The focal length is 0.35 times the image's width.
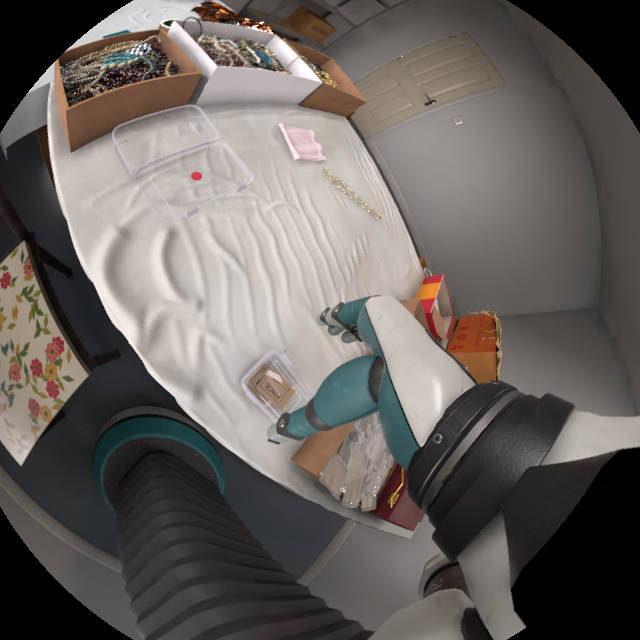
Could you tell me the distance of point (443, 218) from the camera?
2.307 metres

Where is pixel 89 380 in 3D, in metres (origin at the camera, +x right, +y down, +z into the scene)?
(-0.914, 0.240, 0.521)

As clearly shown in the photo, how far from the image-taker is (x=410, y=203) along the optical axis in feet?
8.015

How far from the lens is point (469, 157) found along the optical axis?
64.03 inches

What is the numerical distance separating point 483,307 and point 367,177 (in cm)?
310.4

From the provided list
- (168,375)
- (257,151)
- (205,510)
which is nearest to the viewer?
(168,375)

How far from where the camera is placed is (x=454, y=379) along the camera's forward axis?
0.227ft

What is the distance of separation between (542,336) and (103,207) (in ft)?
11.334

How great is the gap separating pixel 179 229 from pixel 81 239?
0.124 meters

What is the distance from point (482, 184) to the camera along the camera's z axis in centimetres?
173.6

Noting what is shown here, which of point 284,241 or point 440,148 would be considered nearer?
point 284,241

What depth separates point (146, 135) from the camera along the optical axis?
6.30 inches

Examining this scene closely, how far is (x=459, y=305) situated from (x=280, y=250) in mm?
3354

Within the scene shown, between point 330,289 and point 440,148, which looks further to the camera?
point 440,148

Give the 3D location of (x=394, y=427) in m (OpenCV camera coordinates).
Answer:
(0.027, 0.040, 0.073)

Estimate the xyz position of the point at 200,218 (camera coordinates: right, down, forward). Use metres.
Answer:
(-0.149, -0.126, 0.230)

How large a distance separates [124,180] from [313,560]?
250.7cm

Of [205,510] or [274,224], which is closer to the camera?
[274,224]

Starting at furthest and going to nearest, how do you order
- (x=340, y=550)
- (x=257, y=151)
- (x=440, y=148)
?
(x=440, y=148) > (x=340, y=550) > (x=257, y=151)

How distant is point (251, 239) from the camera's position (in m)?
0.280

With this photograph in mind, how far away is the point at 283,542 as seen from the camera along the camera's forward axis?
3.308 feet

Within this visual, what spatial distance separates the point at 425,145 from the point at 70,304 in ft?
10.692

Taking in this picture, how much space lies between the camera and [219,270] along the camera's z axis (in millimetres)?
249
